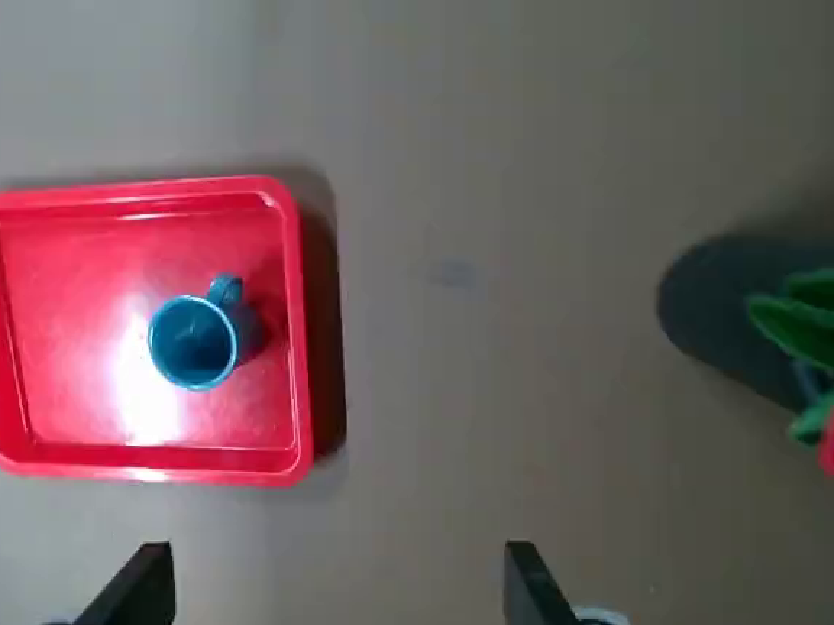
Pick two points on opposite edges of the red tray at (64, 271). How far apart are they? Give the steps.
True size ~ 26.3 cm
Edges: (119, 184), (137, 480)
Size in the image = sqrt((137 - 119)**2 + (480 - 184)**2) = 297 px
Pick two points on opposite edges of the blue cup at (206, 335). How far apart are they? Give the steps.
True size ~ 9.0 cm
Edges: (154, 362), (253, 312)
Size in the image = sqrt((253 - 154)**2 + (362 - 312)**2) = 111 px
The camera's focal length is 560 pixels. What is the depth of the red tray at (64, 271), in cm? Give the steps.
Depth = focal length * true size / size in the image = 560 * 26.3 / 297 = 49.6 cm
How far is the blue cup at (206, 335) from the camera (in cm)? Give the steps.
Depth = focal length * true size / size in the image = 560 * 9.0 / 111 = 45.4 cm
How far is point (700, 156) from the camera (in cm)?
41.0
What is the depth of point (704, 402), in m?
0.45
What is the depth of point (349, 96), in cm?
44.4
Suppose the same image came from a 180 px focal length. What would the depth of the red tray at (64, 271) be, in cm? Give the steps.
Depth = focal length * true size / size in the image = 180 * 26.3 / 297 = 15.9 cm
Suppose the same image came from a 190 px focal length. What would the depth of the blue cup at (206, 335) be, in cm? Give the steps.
Depth = focal length * true size / size in the image = 190 * 9.0 / 111 = 15.4 cm
